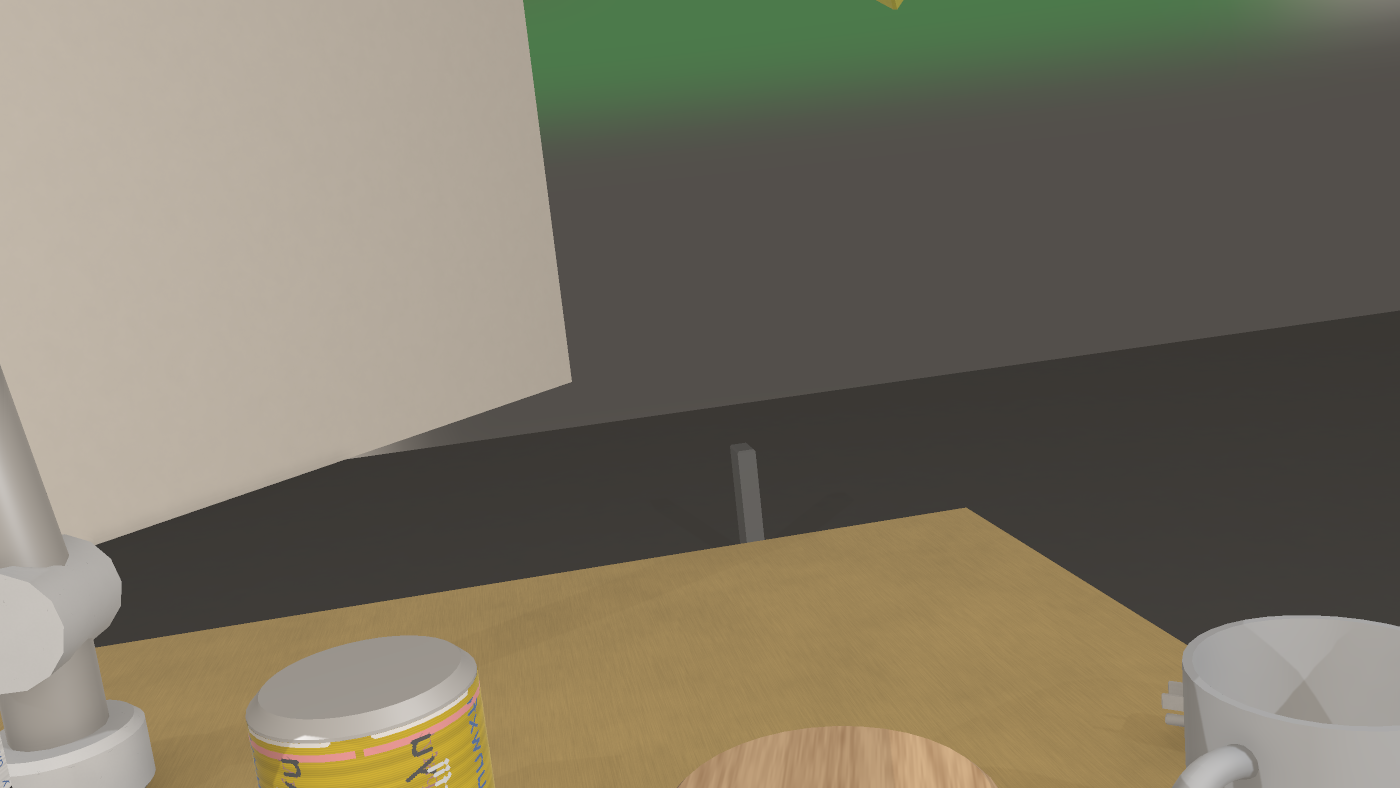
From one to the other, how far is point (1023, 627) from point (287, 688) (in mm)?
415

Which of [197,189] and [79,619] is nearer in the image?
[79,619]

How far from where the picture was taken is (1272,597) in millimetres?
2285

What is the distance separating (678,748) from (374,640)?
0.209 meters

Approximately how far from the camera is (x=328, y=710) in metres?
0.325

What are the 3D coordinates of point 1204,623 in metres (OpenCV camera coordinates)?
(0.936, 0.426, 2.200)

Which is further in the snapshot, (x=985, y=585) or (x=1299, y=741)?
(x=985, y=585)

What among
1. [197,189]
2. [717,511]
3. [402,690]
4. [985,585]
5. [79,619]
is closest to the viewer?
[402,690]

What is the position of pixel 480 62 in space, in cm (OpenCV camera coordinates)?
(-96.8, -146.2, 523.2)

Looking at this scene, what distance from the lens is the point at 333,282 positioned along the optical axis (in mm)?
4494

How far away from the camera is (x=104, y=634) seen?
281.4 cm

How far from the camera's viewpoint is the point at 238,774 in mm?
564

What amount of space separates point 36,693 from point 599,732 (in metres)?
0.251

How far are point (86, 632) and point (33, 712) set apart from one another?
40mm

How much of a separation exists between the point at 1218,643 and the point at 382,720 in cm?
27.3

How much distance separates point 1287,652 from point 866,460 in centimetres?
327.8

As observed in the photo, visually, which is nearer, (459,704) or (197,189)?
(459,704)

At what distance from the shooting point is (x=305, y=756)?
318 mm

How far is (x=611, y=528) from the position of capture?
10.607ft

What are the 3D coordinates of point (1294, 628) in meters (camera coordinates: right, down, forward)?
(0.202, 0.080, 0.404)

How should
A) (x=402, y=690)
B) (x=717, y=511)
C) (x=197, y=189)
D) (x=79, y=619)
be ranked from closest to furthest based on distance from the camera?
1. (x=402, y=690)
2. (x=79, y=619)
3. (x=717, y=511)
4. (x=197, y=189)

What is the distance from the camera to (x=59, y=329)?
3.564 metres

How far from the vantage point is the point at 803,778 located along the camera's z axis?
227 mm
